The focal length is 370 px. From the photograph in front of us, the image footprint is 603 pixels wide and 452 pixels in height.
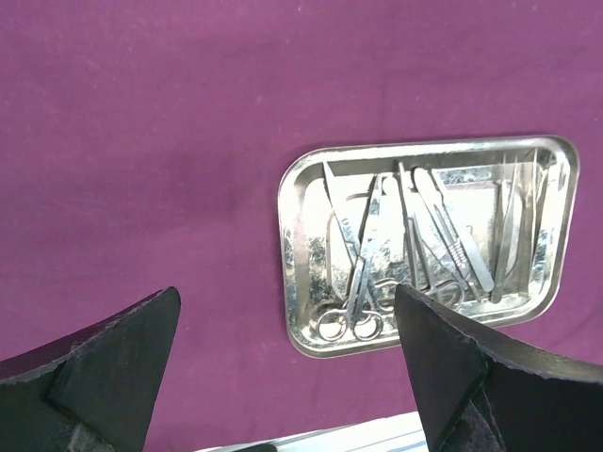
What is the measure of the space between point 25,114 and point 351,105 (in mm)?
201

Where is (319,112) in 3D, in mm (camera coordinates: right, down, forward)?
(8, -79, 249)

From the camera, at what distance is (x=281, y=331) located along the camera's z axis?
0.29m

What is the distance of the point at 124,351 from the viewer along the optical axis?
101 mm

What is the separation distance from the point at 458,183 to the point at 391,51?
0.11 metres

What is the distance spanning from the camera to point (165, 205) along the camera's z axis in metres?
0.24

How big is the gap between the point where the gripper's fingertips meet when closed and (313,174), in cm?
12.7

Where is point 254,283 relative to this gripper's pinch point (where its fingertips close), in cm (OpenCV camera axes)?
(-3.1, 1.6, 12.5)

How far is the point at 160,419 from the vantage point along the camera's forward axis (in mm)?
288

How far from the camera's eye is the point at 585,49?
0.28m

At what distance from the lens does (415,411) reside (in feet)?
1.13

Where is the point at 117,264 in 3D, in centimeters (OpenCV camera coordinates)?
(-12.9, 2.4, 24.8)

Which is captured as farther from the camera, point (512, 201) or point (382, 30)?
point (512, 201)

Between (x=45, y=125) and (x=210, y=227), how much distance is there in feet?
0.38

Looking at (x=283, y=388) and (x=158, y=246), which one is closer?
(x=158, y=246)

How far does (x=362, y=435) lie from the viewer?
33.9 cm

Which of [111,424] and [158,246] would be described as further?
[158,246]

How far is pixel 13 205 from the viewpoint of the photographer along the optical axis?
225 millimetres

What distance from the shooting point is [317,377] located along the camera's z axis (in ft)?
1.01

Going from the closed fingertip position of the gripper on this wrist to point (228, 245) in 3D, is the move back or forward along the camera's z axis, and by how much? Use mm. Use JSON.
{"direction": "forward", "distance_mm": 113}

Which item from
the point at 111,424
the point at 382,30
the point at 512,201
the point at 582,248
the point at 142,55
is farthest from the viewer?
the point at 582,248

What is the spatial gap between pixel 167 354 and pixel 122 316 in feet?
0.10

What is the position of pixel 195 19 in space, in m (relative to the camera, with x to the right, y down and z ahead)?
(-0.068, -0.126, 0.219)

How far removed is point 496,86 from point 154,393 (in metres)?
0.29

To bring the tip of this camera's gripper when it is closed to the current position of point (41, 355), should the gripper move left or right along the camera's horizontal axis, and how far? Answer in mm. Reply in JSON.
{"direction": "left", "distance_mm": 51}

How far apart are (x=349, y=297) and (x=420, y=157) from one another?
0.391 feet

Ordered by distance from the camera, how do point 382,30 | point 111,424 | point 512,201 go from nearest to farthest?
point 111,424, point 382,30, point 512,201
